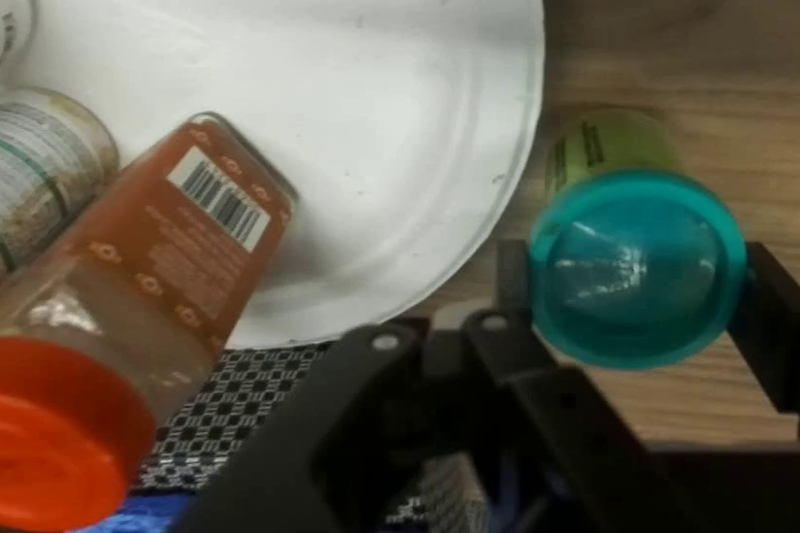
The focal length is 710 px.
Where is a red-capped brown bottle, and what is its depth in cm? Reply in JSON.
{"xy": [202, 222], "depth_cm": 19.0}
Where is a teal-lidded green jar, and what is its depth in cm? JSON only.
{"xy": [614, 144], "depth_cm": 17.6}
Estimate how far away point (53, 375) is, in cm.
13.7
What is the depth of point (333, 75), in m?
0.209
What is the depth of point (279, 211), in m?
0.221
